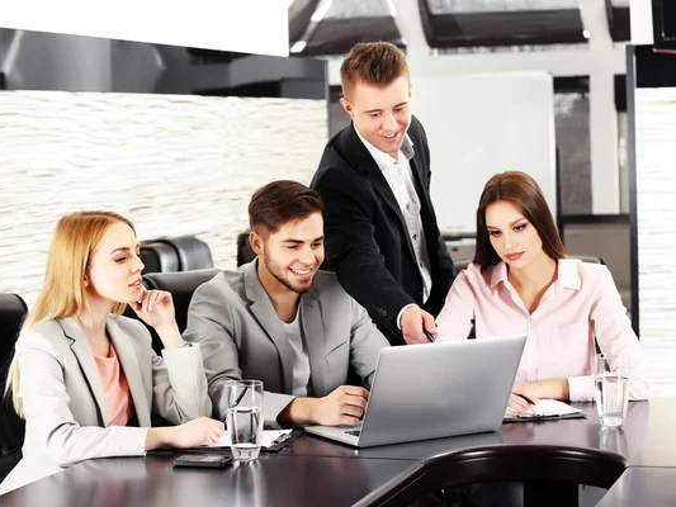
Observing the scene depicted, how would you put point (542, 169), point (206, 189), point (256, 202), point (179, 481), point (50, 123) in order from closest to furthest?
1. point (179, 481)
2. point (256, 202)
3. point (50, 123)
4. point (206, 189)
5. point (542, 169)

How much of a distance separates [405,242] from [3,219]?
1372 mm

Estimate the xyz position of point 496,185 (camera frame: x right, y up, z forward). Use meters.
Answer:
(0.43, 0.19, 2.96)

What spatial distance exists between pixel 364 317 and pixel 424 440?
2.19 ft

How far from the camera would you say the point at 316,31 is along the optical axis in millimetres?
8015

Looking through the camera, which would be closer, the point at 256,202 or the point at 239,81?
the point at 256,202

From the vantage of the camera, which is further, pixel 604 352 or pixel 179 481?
pixel 604 352

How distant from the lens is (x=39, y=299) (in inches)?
95.4

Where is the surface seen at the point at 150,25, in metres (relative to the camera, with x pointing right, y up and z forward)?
(-0.78, 0.95, 4.52)

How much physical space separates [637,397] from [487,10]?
551cm

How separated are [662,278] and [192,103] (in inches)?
82.9

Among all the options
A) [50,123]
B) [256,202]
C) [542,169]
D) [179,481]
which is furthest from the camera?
[542,169]

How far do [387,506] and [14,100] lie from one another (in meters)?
2.33

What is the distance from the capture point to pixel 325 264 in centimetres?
316

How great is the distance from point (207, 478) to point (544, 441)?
0.72 metres

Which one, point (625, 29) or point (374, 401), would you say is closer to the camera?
point (374, 401)

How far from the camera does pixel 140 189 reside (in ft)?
14.5

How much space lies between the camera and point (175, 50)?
4572 mm

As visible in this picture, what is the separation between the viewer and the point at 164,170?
458 centimetres

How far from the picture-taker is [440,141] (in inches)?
297

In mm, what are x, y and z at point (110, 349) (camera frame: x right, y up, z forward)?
(-528, -223, 2520)

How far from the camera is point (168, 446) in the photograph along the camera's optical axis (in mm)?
2253

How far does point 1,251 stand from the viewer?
3592mm
